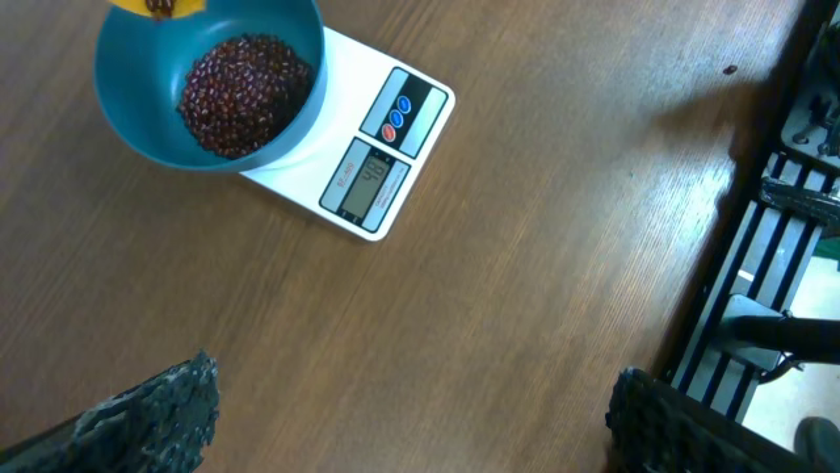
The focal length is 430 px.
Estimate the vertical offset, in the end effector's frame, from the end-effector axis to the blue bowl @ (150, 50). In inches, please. 2.3 inches up in the wrist view.
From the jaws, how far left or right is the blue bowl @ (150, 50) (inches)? Close to 8.5 inches left.
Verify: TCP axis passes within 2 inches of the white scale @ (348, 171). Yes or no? No
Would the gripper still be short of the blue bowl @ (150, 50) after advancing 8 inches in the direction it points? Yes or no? Yes
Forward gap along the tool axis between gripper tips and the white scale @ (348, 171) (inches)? The white scale @ (348, 171): 11.1 inches.
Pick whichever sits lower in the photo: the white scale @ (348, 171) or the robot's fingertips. In the photo, the robot's fingertips appear lower than the white scale @ (348, 171).
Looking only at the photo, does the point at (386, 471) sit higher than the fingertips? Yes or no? No.
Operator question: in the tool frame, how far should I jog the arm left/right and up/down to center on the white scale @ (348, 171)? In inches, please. It's 2.5 inches left and 1.5 inches down in the gripper's frame.
